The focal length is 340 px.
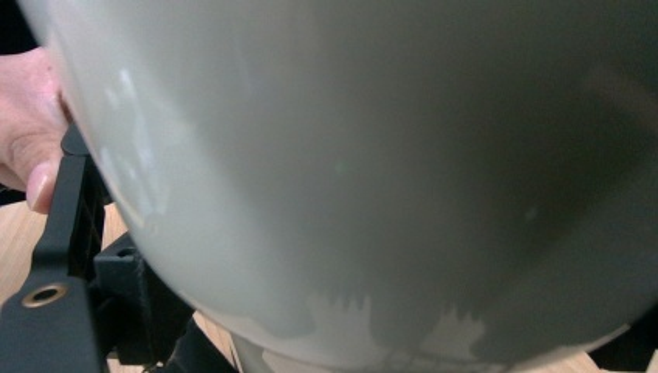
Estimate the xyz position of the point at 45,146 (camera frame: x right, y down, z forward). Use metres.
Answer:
(-0.112, -0.016, 0.133)

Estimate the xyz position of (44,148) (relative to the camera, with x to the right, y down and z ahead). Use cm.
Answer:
(-11.3, -1.5, 13.3)

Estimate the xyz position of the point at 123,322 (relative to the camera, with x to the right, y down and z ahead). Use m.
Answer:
(-0.044, 0.029, 0.072)

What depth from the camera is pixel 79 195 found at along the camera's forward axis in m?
0.105

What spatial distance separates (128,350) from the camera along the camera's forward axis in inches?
2.93

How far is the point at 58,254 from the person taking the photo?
91mm

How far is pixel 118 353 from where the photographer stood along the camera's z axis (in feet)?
0.245

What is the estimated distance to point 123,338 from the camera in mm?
73

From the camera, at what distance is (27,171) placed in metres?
0.128

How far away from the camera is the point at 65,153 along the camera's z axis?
11.6 cm

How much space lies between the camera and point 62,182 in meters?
0.107

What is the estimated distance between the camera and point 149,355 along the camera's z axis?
7.3 cm
